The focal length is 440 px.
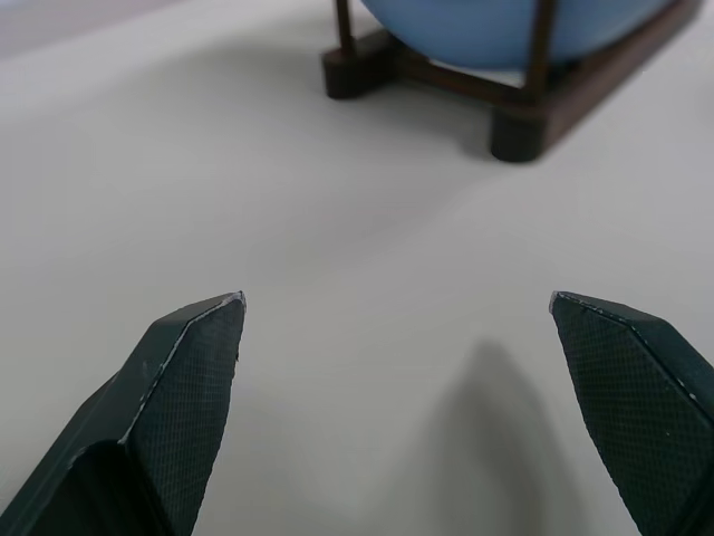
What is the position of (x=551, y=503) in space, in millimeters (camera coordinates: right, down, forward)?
(41, 49, 91)

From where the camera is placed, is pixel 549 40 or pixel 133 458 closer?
pixel 133 458

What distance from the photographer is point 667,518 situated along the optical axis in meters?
0.064

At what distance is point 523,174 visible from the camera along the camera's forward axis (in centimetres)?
18.3

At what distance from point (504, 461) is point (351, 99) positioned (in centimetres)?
19.9

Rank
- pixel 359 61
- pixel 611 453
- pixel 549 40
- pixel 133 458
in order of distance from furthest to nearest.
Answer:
1. pixel 359 61
2. pixel 549 40
3. pixel 611 453
4. pixel 133 458

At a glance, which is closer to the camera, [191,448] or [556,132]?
[191,448]

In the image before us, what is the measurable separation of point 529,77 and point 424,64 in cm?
6.4

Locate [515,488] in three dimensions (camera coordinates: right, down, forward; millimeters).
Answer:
(35, 48, 95)

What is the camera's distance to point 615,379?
77mm

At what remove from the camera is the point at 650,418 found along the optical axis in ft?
0.222

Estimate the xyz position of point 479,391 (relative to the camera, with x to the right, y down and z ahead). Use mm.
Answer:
(31, 31, 112)

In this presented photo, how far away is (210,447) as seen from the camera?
0.256 feet

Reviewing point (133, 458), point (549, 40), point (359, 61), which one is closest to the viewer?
point (133, 458)

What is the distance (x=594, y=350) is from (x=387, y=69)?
0.655ft

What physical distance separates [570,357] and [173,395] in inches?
3.08

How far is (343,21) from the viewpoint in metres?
0.213

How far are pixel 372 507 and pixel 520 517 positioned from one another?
31 millimetres

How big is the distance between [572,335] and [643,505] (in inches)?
1.31

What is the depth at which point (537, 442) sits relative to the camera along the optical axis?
0.101m

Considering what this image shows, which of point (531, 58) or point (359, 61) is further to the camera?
point (359, 61)

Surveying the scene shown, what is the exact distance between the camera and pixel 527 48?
174 millimetres

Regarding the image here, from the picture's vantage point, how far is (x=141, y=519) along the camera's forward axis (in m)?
0.060
